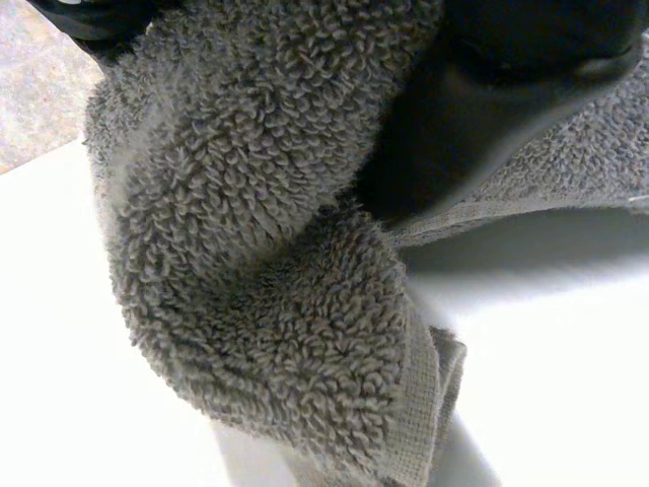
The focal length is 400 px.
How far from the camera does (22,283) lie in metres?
0.347

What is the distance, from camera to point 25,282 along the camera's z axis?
347 mm

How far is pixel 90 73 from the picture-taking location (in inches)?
23.74

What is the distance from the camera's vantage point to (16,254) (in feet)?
1.246

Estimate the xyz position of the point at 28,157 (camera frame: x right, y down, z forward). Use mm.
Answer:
(-467, -141, 622)

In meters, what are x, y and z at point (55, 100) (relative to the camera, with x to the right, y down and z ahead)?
(-0.412, -0.223, 0.602)

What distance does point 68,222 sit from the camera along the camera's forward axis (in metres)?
0.401

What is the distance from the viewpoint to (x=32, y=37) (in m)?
0.556

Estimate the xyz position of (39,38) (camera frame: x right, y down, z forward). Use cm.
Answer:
(-40.6, -29.6, 56.0)

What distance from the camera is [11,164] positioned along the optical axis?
617 millimetres

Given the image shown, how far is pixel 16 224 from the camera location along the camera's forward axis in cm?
41.9

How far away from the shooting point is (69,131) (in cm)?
62.7
